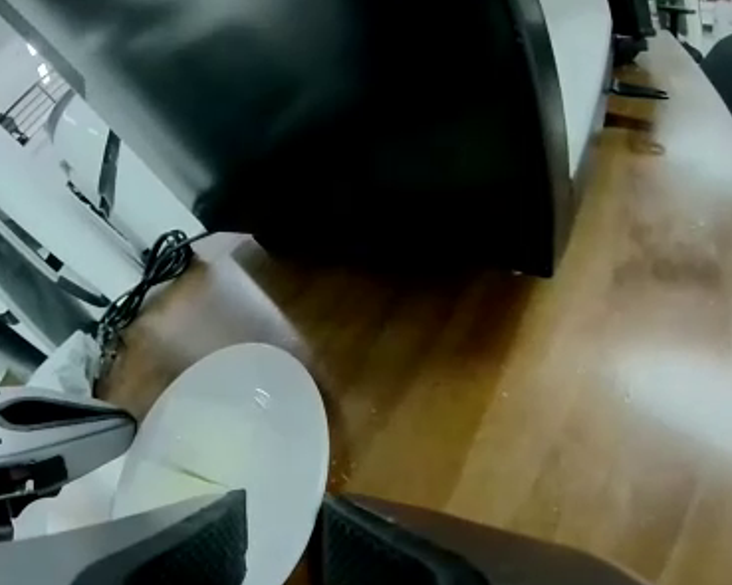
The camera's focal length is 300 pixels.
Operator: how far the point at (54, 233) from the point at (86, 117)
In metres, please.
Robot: roughly 0.655 m
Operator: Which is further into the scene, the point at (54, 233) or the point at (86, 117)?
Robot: the point at (86, 117)
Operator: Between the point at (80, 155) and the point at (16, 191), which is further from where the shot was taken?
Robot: the point at (80, 155)
